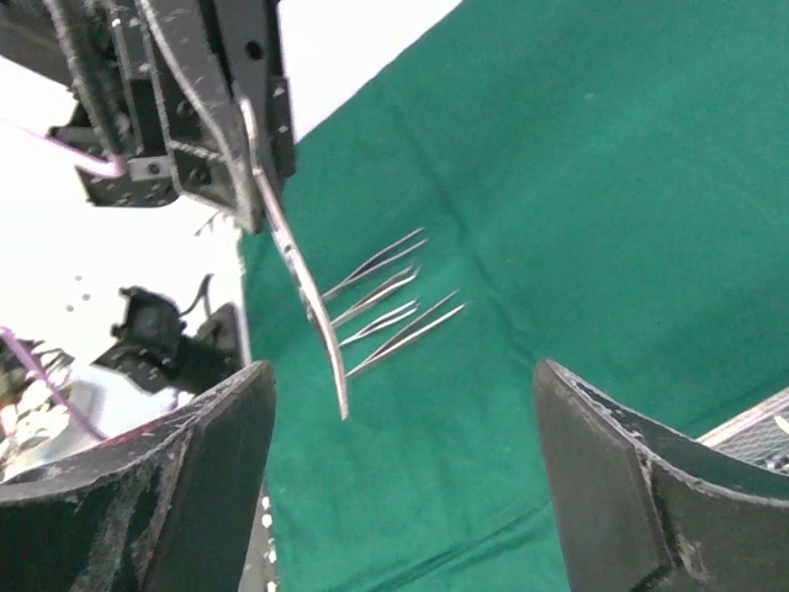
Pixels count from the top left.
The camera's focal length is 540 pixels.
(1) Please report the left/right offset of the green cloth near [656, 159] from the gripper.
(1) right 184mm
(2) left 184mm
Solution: (1) right 184mm
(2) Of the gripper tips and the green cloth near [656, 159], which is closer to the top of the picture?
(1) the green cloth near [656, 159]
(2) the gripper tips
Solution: (1) the green cloth near [656, 159]
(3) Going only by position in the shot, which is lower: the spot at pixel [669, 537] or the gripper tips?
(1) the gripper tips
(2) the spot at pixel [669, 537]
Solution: (2) the spot at pixel [669, 537]
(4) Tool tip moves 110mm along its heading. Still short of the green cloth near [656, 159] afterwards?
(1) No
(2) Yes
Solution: (2) Yes
